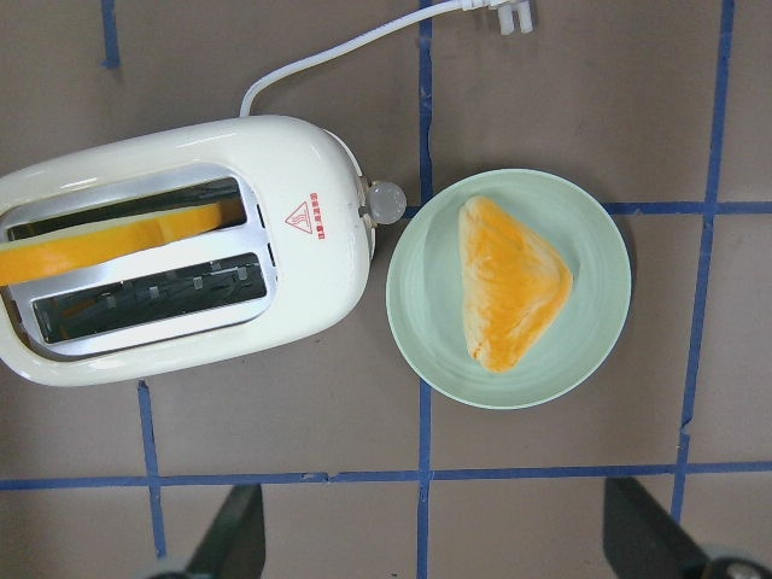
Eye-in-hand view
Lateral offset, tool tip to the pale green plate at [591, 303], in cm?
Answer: Estimate: 15.6 cm right.
